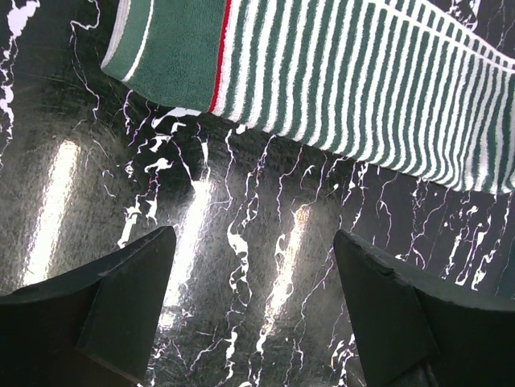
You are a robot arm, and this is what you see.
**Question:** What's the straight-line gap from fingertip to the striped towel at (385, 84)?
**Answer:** ~26.8 centimeters

